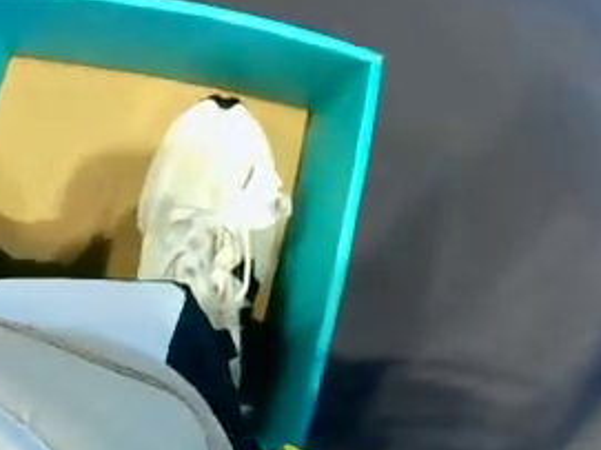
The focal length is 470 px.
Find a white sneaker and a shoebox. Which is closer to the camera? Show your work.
White sneaker: at (216, 209), depth ≈ 30.7 cm
Shoebox: at (43, 91), depth ≈ 35.9 cm
Depths: 30.7 < 35.9
Closer: white sneaker
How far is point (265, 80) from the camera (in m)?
0.341
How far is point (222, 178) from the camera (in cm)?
31.1
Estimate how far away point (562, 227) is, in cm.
45.3
